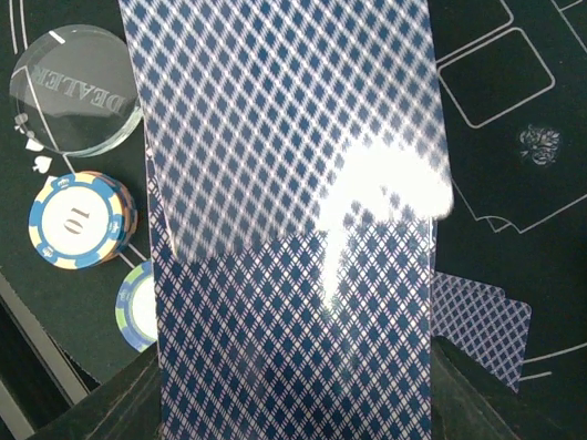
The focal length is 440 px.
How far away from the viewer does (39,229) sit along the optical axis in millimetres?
177

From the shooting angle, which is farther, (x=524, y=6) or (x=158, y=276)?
(x=524, y=6)

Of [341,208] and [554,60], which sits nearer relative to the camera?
[341,208]

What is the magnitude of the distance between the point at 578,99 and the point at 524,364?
0.397ft

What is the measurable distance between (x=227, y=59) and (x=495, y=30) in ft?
0.555

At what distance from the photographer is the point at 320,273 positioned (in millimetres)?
85

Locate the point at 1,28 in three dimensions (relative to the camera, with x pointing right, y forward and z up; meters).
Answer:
(-0.142, 0.204, 0.093)

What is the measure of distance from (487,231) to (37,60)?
218 mm

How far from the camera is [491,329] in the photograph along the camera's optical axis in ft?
0.596

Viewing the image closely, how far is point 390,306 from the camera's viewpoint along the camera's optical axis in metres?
0.085

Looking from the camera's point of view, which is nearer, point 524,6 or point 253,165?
point 253,165

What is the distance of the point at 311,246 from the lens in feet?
0.278

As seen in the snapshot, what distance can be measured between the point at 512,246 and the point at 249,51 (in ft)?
0.512

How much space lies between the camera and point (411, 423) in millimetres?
70

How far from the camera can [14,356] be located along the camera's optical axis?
199 millimetres

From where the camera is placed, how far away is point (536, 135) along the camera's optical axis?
0.639ft

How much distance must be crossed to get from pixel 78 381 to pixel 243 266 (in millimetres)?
166

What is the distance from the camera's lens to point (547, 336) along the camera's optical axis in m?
0.186

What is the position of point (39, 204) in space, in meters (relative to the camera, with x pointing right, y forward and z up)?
(-0.106, 0.178, 0.006)

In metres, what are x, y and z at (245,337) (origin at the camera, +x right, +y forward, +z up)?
(-0.009, 0.083, -0.022)
